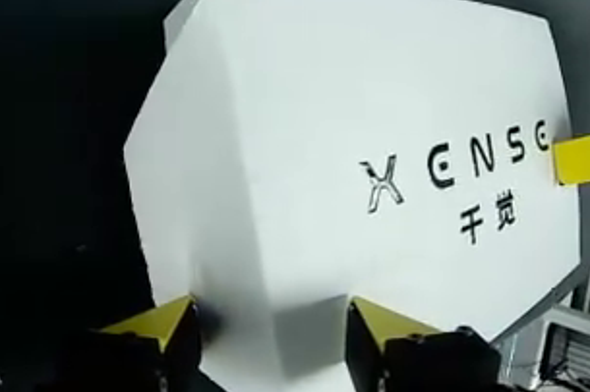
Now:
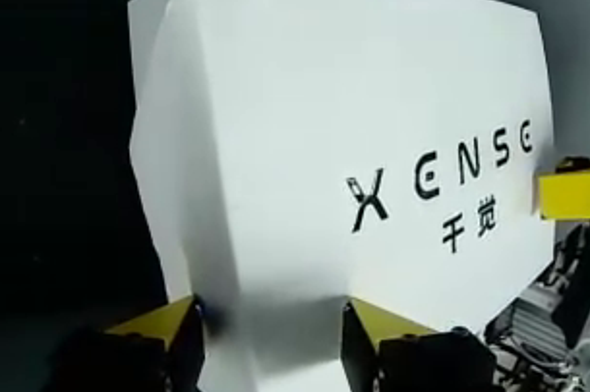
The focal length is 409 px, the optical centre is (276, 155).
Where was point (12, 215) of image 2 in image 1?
[54, 201]
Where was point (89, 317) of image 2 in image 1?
[124, 307]
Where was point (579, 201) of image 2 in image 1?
moved
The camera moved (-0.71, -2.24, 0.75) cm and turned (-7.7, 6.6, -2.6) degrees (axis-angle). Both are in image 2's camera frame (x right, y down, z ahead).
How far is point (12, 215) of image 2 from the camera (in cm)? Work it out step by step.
In image 1: (54, 201)
Lens distortion: too large to triangulate
Depth ≈ 10.5 cm
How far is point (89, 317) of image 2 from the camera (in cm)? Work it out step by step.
In image 1: (124, 307)
Lens distortion: too large to triangulate
Depth ≈ 12.4 cm
